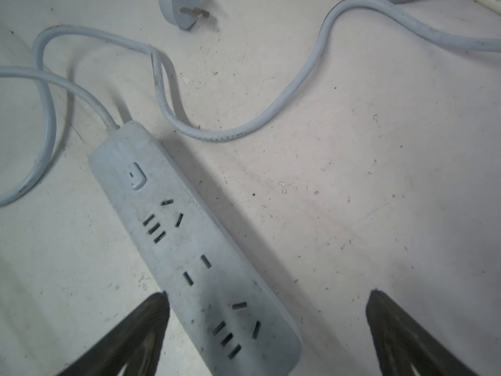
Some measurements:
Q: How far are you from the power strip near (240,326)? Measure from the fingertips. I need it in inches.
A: ~1.2 in.
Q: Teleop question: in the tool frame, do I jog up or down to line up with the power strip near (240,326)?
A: Down.
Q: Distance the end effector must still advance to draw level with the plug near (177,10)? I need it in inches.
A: ~6.7 in.
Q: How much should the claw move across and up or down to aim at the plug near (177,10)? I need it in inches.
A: 3.1 in to the left; 5.0 in up.
